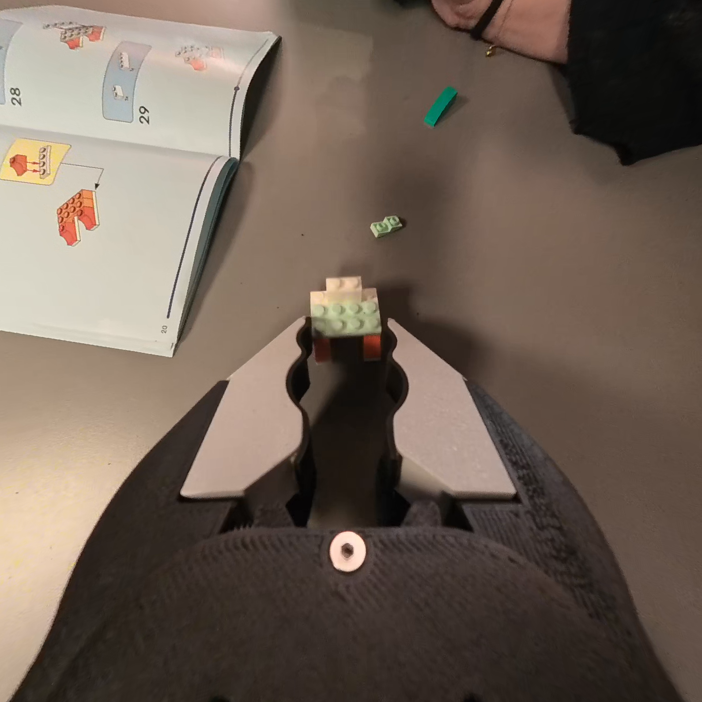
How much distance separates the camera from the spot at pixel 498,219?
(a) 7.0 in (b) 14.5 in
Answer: (a)
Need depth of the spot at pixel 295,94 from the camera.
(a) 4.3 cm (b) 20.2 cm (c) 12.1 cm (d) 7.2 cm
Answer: (b)
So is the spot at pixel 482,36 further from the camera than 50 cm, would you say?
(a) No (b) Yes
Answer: (a)
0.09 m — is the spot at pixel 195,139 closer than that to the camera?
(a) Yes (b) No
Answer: (b)
